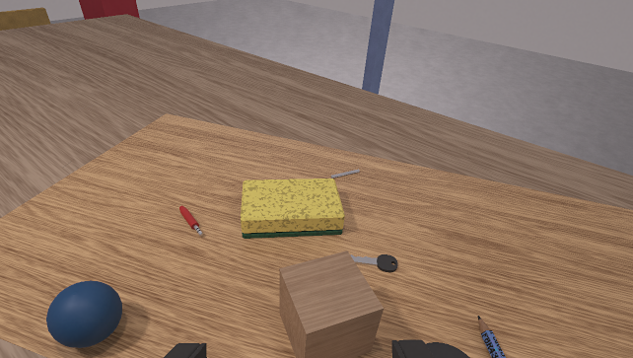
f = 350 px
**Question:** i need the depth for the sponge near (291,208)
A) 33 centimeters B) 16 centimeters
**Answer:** A)

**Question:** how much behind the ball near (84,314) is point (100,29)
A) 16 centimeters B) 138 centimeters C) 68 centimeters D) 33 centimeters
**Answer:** C)

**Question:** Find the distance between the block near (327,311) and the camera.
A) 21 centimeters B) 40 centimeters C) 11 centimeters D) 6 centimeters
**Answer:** A)

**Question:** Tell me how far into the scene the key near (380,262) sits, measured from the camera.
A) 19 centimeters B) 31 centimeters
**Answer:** B)

